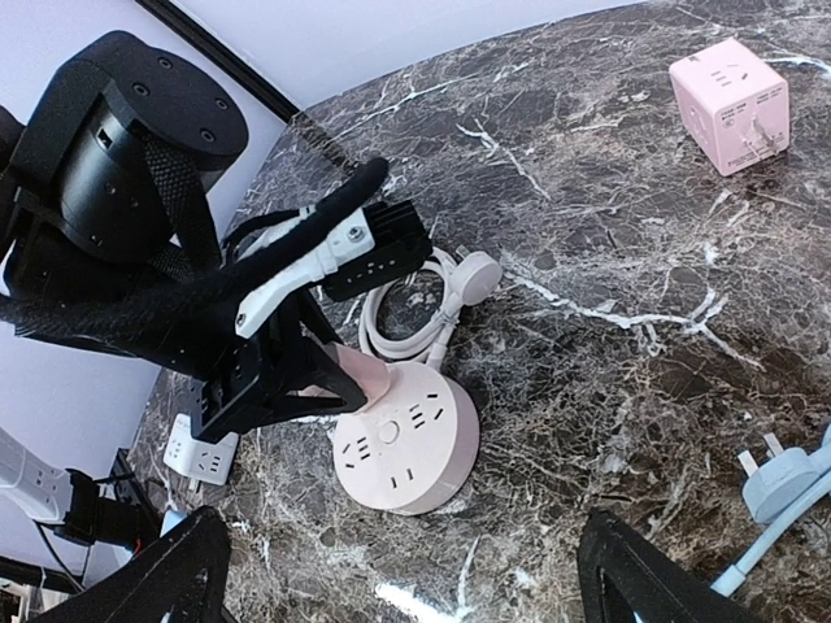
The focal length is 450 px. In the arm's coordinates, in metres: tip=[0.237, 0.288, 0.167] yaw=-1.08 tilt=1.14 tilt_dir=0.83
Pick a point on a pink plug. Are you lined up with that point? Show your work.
Pink plug: pixel (734, 104)
Going straight down, the gripper lands at: (583, 544)
Error right in the picture ≈ 0.163 m
Error up in the picture ≈ 0.194 m
Picture right, in the arm's axes = (cos(yaw), sin(yaw)) = (cos(-1.08), sin(-1.08)) = (0.471, -0.882)
Picture up, in the arm's axes = (-sin(yaw), cos(yaw)) = (0.882, 0.471)
Move = error right × picture right + error up × picture up = 0.163 × (0.471, -0.882) + 0.194 × (0.882, 0.471) = (0.248, -0.052) m
Target = tip + move = (0.237, 0.288) + (0.248, -0.052) = (0.485, 0.236) m
Length of the move = √(0.248² + (-0.052)²) = 0.253 m
Lined up (within 0.02 m)? 0.253 ≥ 0.02, so no
